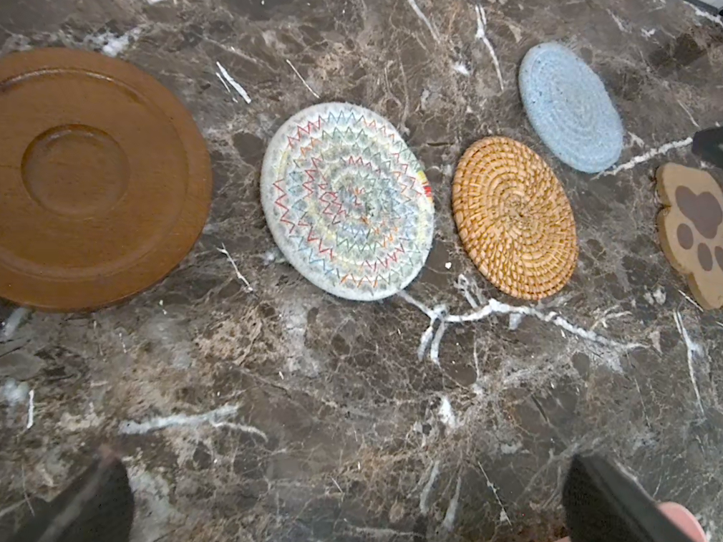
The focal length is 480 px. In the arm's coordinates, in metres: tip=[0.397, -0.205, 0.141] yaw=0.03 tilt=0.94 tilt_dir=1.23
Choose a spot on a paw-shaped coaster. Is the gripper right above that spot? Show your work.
Paw-shaped coaster: at (701, 238)
Going straight down, the gripper lands at: (205, 457)
Gap right in the image ≈ 0.395 m
Gap up in the image ≈ 0.146 m
Image right, in the arm's axes = (cos(yaw), sin(yaw)) = (cos(0.03), sin(0.03)) = (1.000, 0.030)
Image up, in the arm's axes = (-sin(yaw), cos(yaw)) = (-0.030, 1.000)
Move = gap right · image right + gap up · image up = 0.395 · (1.000, 0.030) + 0.146 · (-0.030, 1.000) = (0.391, 0.158) m
Goal = tip + move = (0.397, -0.205) + (0.391, 0.158) = (0.788, -0.047) m
Distance to move = √(0.391² + 0.158²) = 0.422 m
Lined up (within 0.02 m)? 0.422 ≥ 0.02, so no
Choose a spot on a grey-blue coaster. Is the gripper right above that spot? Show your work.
Grey-blue coaster: at (572, 112)
Going straight down, the gripper lands at: (205, 457)
Gap right in the image ≈ 0.259 m
Gap up in the image ≈ 0.224 m
Image right, in the arm's axes = (cos(yaw), sin(yaw)) = (cos(0.03), sin(0.03)) = (1.000, 0.030)
Image up, in the arm's axes = (-sin(yaw), cos(yaw)) = (-0.030, 1.000)
Move = gap right · image right + gap up · image up = 0.259 · (1.000, 0.030) + 0.224 · (-0.030, 1.000) = (0.252, 0.232) m
Goal = tip + move = (0.397, -0.205) + (0.252, 0.232) = (0.649, 0.027) m
Distance to move = √(0.252² + 0.232²) = 0.343 m
Lined up (within 0.02 m)? 0.343 ≥ 0.02, so no
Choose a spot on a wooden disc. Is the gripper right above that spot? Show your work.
Wooden disc: at (61, 166)
Going straight down, the gripper lands at: (205, 457)
Gap right in the image ≈ -0.073 m
Gap up in the image ≈ 0.107 m
Image right, in the arm's axes = (cos(yaw), sin(yaw)) = (cos(0.03), sin(0.03)) = (1.000, 0.030)
Image up, in the arm's axes = (-sin(yaw), cos(yaw)) = (-0.030, 1.000)
Move = gap right · image right + gap up · image up = -0.073 · (1.000, 0.030) + 0.107 · (-0.030, 1.000) = (-0.076, 0.105) m
Goal = tip + move = (0.397, -0.205) + (-0.076, 0.105) = (0.321, -0.100) m
Distance to move = √((-0.076)² + 0.105²) = 0.130 m
Lined up (within 0.02 m)? 0.130 ≥ 0.02, so no
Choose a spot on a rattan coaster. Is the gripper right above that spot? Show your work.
Rattan coaster: at (515, 217)
Going straight down, the gripper lands at: (205, 457)
Gap right in the image ≈ 0.186 m
Gap up in the image ≈ 0.129 m
Image right, in the arm's axes = (cos(yaw), sin(yaw)) = (cos(0.03), sin(0.03)) = (1.000, 0.030)
Image up, in the arm's axes = (-sin(yaw), cos(yaw)) = (-0.030, 1.000)
Move = gap right · image right + gap up · image up = 0.186 · (1.000, 0.030) + 0.129 · (-0.030, 1.000) = (0.182, 0.135) m
Goal = tip + move = (0.397, -0.205) + (0.182, 0.135) = (0.579, -0.070) m
Distance to move = √(0.182² + 0.135²) = 0.227 m
Lined up (within 0.02 m)? 0.227 ≥ 0.02, so no
